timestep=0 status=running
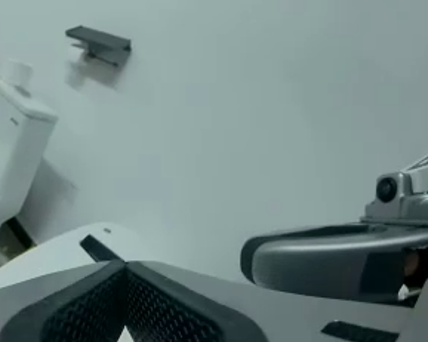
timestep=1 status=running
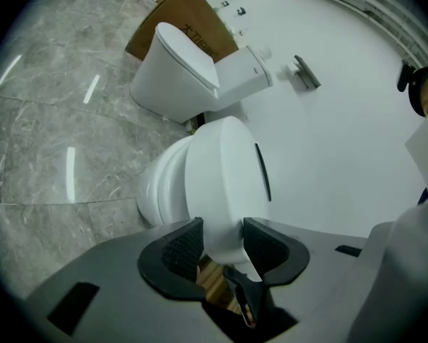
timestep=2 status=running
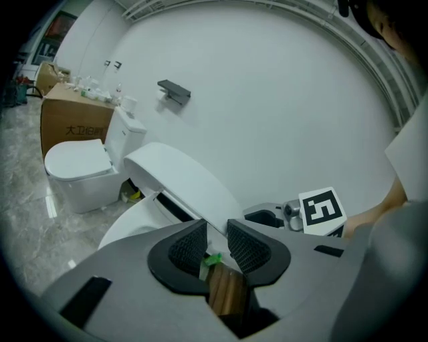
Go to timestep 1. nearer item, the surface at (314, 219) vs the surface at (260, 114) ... the surface at (314, 219)
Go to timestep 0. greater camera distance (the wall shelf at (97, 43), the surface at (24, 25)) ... the surface at (24, 25)
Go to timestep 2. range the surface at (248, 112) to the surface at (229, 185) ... 0.463 meters
